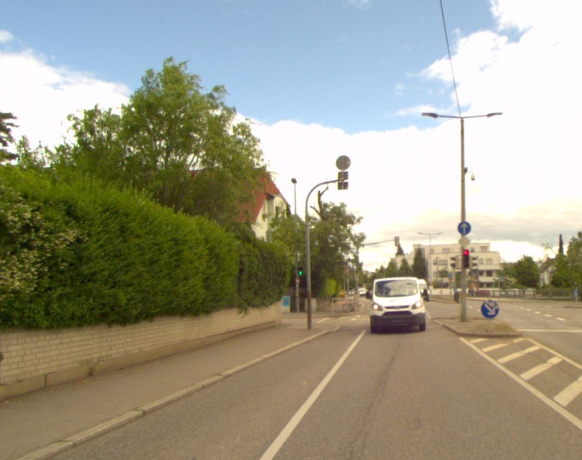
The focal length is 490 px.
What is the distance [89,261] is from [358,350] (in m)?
7.12

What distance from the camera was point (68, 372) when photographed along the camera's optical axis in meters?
8.57

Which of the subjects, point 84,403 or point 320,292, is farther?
point 320,292

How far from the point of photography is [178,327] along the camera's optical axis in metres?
12.2

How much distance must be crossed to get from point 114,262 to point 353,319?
1810 cm

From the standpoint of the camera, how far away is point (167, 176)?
50.0 feet

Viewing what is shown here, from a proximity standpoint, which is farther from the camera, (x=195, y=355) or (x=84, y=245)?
(x=195, y=355)

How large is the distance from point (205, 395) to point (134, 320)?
7.79 ft

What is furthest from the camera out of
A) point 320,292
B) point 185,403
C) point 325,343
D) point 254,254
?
point 320,292

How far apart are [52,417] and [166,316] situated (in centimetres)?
431

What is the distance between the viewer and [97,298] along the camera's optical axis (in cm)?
897

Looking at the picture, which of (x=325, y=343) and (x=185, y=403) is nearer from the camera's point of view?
(x=185, y=403)

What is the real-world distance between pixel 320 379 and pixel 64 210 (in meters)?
4.96

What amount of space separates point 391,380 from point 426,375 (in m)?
0.89

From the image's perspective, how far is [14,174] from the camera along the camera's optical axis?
8.77m

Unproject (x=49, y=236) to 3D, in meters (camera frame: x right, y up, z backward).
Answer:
(-3.34, -0.16, -8.00)

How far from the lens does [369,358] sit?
37.1 ft

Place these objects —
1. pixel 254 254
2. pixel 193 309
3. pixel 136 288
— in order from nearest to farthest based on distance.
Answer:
1. pixel 136 288
2. pixel 193 309
3. pixel 254 254

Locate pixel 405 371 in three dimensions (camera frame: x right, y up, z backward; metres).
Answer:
(2.29, -2.79, -9.25)

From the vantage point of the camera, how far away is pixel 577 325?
617 inches

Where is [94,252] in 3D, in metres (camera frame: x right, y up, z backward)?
(-3.01, -0.42, -8.69)

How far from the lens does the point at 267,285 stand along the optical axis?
18401 mm

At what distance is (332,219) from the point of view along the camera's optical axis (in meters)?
31.0
